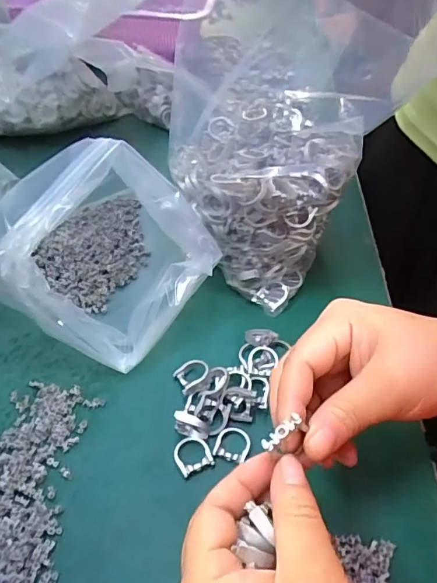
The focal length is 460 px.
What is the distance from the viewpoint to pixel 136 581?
0.830 feet

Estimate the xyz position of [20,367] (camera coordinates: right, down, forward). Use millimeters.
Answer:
(-146, 56, 342)

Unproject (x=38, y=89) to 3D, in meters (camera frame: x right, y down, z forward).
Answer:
(-0.195, -0.220, 0.505)

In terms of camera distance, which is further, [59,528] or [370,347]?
[59,528]

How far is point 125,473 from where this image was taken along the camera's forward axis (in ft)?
0.956

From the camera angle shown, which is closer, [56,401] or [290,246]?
[56,401]

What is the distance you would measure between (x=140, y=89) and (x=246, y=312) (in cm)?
37.0

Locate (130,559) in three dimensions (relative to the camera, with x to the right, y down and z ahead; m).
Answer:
(-0.049, 0.150, 0.260)

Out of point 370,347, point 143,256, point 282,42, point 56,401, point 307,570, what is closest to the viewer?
point 307,570

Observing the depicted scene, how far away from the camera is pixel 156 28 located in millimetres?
615

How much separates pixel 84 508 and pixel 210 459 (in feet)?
0.263

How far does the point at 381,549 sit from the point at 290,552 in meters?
0.120

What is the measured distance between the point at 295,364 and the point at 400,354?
5.1cm

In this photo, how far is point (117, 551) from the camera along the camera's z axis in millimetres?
262

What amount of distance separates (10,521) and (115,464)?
0.212 feet

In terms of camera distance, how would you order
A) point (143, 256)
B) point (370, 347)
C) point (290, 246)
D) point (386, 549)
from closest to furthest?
point (370, 347) < point (386, 549) < point (290, 246) < point (143, 256)

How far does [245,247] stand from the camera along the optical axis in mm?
356

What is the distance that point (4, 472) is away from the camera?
28.4cm

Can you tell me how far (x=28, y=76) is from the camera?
486mm

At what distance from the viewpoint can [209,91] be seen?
0.600 m

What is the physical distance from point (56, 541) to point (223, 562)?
13.2 cm

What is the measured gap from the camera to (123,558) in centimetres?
26.0

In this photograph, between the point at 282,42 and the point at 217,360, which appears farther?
the point at 282,42
